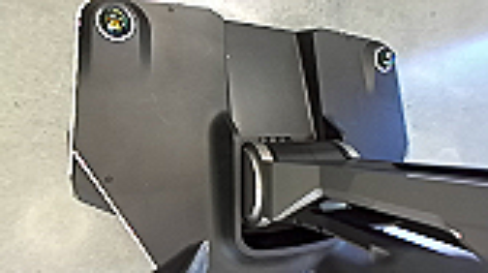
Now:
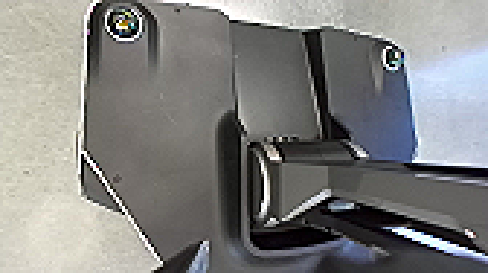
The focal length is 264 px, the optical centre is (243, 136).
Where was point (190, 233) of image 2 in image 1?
[182, 235]
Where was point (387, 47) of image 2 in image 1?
[379, 48]
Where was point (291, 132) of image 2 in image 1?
[284, 132]
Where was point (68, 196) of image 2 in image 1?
[59, 196]
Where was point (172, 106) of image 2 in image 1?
[165, 106]
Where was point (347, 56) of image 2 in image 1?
[339, 57]
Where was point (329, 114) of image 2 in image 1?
[321, 114]
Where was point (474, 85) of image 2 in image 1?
[465, 85]
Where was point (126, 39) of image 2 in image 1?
[117, 39]
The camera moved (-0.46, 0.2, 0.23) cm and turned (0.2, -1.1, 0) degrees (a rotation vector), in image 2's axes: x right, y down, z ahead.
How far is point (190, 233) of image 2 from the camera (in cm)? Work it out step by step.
Same point in image 1: (182, 235)
Lens distortion: small
Corrected for the turn = (182, 235) rotated by (-0.2, 1.1, 0) degrees = (187, 236)
Parallax in x = 187 - 190 = -3 px, too small to triangulate
Depth ≈ 38.4 cm
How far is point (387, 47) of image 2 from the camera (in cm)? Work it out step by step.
Same point in image 1: (379, 48)
Lens distortion: small
Corrected for the turn = (379, 48) rotated by (-0.2, 1.1, 0) degrees = (385, 48)
Parallax in x = 385 - 387 = -2 px, too small to triangulate
Depth ≈ 57.4 cm
